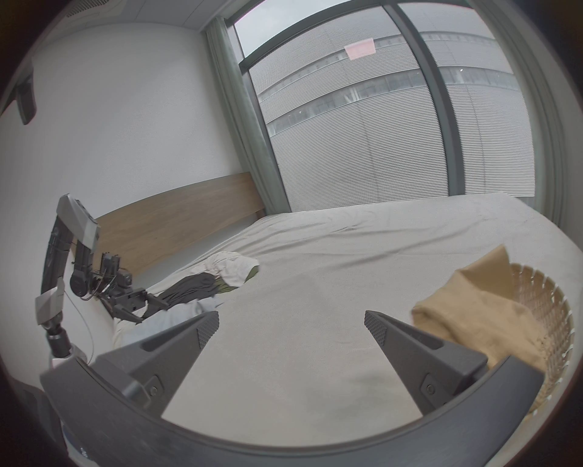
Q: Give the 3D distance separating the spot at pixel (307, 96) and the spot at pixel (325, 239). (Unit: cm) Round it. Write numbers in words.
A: One hundred eighteen centimetres.
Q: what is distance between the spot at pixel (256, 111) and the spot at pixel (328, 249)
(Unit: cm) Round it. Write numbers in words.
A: One hundred forty-one centimetres.
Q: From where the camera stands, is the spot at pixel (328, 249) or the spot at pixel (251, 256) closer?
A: The spot at pixel (328, 249).
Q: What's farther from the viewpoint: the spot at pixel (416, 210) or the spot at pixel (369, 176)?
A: The spot at pixel (369, 176).
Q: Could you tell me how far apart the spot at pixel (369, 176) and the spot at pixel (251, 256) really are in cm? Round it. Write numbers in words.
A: Ninety-nine centimetres.
